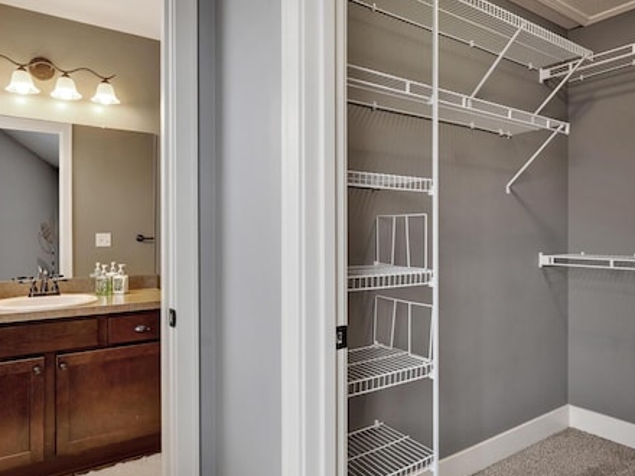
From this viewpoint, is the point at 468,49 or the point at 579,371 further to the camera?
the point at 579,371

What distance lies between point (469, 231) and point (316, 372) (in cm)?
148

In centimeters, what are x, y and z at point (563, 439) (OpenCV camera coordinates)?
(144, 118, 275)

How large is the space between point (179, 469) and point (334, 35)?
1.42m

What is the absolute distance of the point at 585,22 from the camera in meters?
2.81

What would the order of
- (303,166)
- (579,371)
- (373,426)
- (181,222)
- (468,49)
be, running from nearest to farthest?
(303,166) → (181,222) → (373,426) → (468,49) → (579,371)

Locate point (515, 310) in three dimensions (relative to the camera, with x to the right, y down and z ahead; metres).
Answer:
(1.10, 0.40, 2.61)

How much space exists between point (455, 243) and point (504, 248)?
413 mm

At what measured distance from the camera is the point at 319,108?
46.5 inches

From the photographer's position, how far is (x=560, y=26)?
9.44 ft

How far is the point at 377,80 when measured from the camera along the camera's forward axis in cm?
199

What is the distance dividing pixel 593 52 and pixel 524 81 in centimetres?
52

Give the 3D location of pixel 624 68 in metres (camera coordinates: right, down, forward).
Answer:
(1.73, -0.96, 2.66)

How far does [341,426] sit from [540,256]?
79.4 inches

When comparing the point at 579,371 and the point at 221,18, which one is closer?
the point at 221,18

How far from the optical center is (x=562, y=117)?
2.92 metres

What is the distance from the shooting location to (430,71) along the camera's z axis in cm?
219

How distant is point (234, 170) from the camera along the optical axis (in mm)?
1491

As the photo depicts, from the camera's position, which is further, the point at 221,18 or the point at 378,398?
the point at 378,398

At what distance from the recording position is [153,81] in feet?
10.6

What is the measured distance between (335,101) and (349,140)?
2.24 ft

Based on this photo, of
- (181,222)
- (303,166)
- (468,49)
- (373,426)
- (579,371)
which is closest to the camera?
(303,166)

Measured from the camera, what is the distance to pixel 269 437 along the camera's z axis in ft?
4.26
